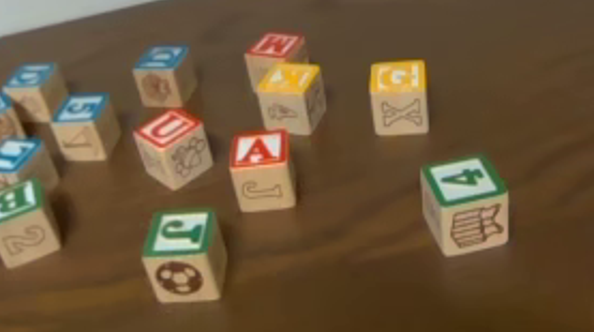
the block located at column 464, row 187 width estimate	3.6 centimetres
